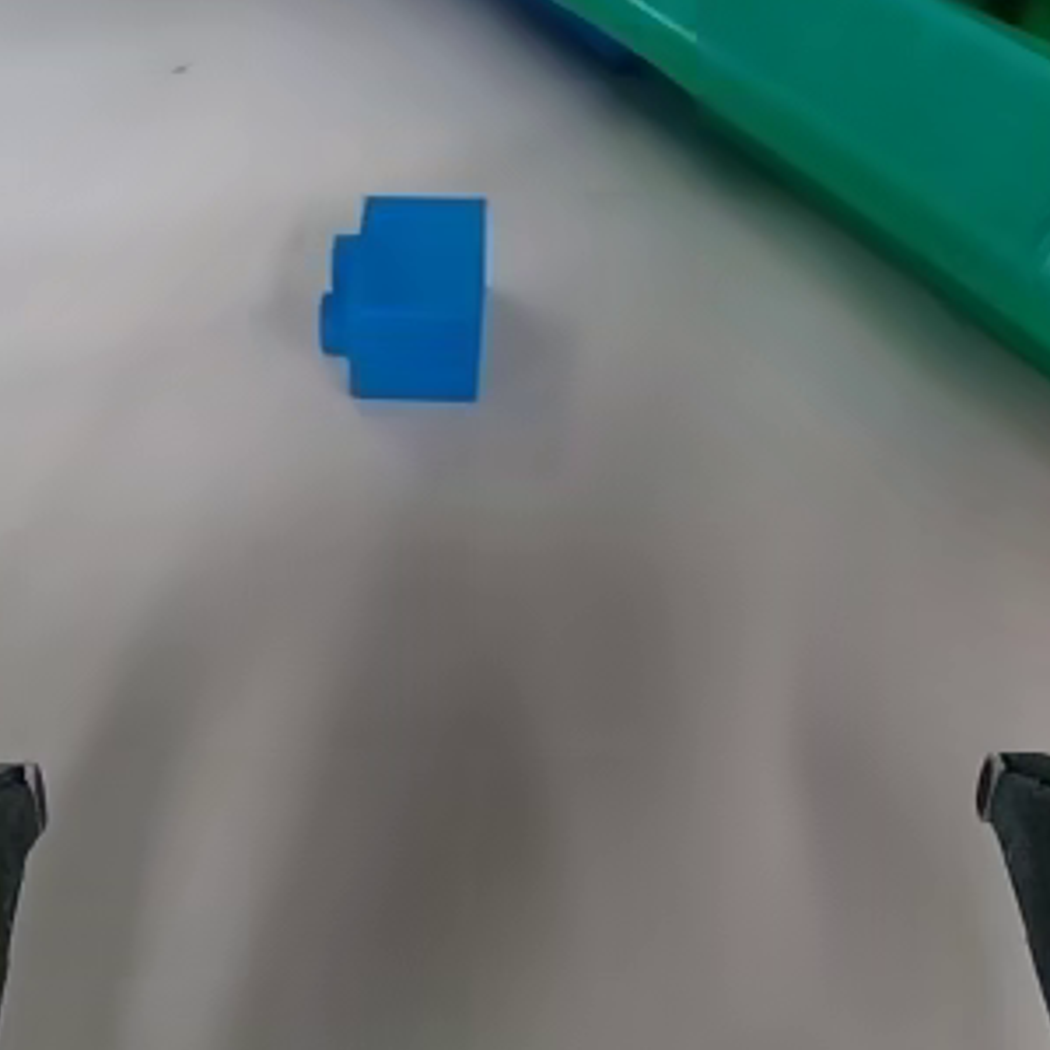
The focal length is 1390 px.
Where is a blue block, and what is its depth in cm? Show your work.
Position in the image: (407, 309)
Edges: (328, 295), (485, 302)
Size in pixels = √((485 - 328)² + (302 - 295)²) = 157 px
Physical size ≈ 2.3 cm
Depth = focal length × physical size / size in pixels = 1390 × 2.3 / 157 = 20.4 cm
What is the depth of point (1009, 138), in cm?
18.6
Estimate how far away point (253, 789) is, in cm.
16.8
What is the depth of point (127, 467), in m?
0.208
